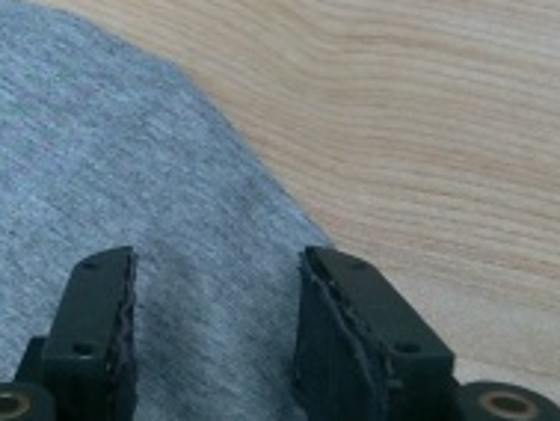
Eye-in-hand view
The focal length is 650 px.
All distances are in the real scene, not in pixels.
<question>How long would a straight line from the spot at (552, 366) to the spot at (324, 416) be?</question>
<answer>About 52 mm</answer>
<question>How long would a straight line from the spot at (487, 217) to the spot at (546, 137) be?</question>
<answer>About 23 mm</answer>
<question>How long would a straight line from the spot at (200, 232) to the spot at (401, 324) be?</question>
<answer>About 37 mm</answer>
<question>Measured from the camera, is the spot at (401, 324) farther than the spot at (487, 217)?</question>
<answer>Nope</answer>
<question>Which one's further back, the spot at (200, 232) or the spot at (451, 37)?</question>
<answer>The spot at (451, 37)</answer>
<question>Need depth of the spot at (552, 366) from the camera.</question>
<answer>About 118 mm</answer>
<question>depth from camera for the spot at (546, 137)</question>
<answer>About 141 mm</answer>
